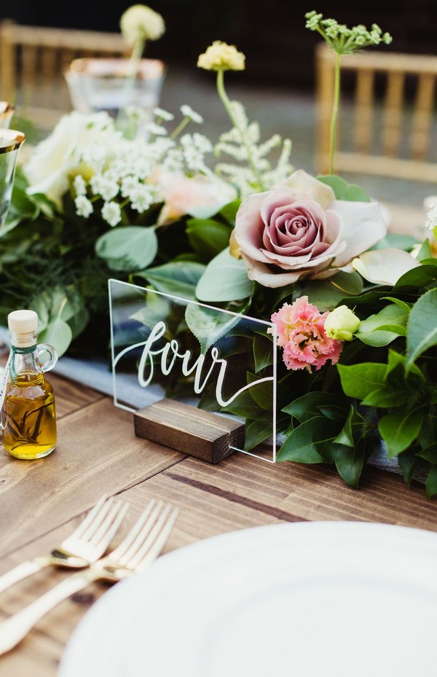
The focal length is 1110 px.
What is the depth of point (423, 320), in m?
0.760
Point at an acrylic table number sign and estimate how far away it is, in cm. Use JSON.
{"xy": [193, 374], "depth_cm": 87.8}
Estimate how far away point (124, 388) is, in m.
0.938
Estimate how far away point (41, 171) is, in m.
1.070
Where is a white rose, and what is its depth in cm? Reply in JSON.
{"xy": [65, 152], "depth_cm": 105.5}
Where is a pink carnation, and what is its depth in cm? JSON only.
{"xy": [304, 336], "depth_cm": 82.1}
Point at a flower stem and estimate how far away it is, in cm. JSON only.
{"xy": [335, 111], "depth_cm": 93.2}
